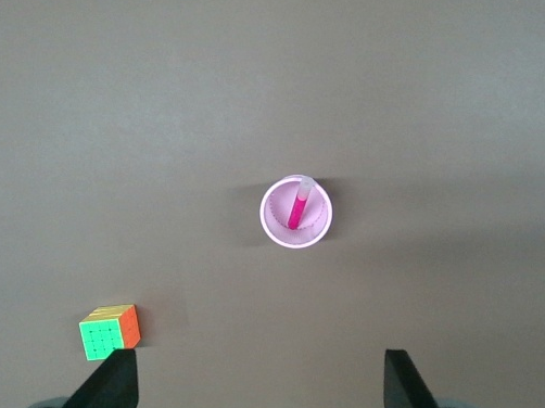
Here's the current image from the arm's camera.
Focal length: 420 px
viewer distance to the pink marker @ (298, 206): 22.4 inches
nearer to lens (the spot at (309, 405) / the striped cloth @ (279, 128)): no striped cloth visible
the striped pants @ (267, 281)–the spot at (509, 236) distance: not visible
